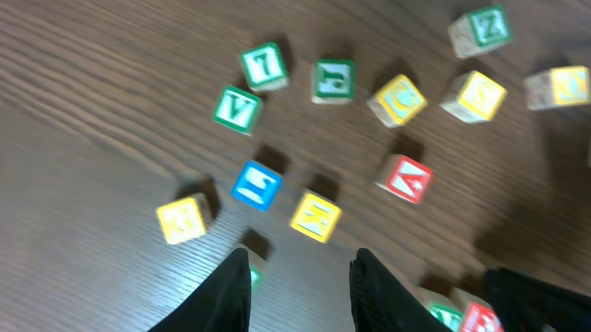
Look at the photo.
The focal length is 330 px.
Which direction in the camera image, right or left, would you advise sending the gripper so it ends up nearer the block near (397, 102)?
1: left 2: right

2: right

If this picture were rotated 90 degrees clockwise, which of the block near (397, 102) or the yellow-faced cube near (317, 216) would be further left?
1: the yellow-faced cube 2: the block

1: the yellow-faced cube

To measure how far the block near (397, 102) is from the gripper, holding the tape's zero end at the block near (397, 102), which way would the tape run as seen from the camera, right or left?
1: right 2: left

2: left

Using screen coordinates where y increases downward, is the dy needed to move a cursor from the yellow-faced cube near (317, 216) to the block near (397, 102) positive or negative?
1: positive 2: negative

2: negative

